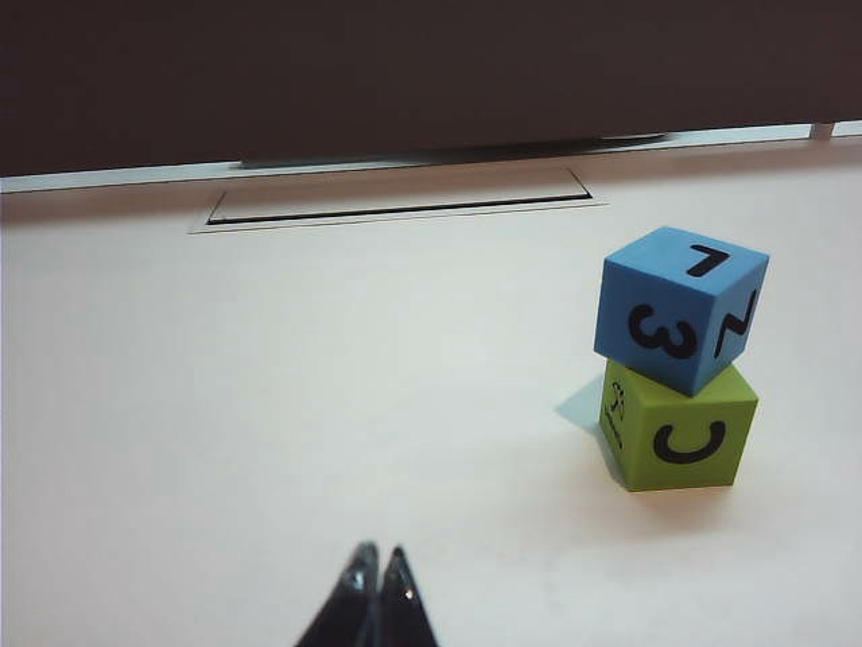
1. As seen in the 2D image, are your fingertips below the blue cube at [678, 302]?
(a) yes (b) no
a
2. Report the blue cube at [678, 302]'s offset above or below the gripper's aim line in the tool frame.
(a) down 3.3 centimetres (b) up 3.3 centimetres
a
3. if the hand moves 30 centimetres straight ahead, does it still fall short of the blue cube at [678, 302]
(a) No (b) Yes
a
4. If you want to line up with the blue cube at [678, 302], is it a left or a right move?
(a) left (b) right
b
